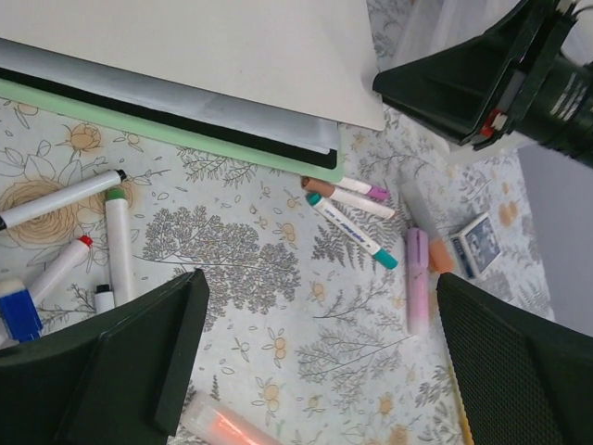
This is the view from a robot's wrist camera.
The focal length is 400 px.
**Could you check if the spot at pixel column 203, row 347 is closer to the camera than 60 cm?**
Yes.

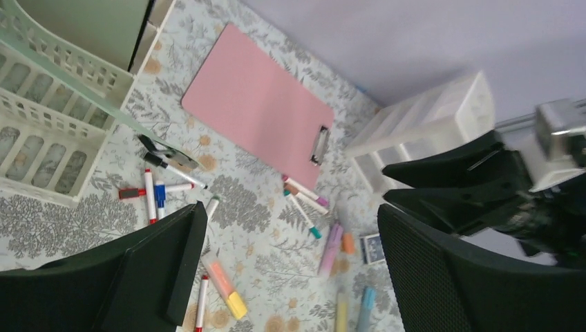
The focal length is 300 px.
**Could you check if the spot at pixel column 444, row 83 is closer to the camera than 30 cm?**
No.

